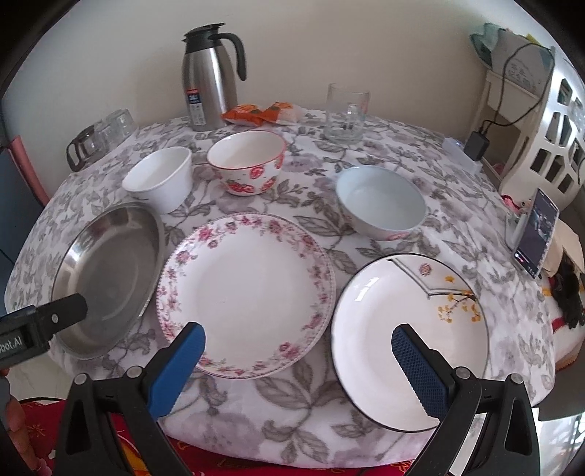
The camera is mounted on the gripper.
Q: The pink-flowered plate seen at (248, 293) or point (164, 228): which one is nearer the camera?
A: the pink-flowered plate seen at (248, 293)
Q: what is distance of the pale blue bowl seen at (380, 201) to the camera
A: 0.278 m
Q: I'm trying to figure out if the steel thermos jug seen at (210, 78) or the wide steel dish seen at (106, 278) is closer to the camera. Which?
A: the wide steel dish
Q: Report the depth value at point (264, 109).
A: 0.432 m
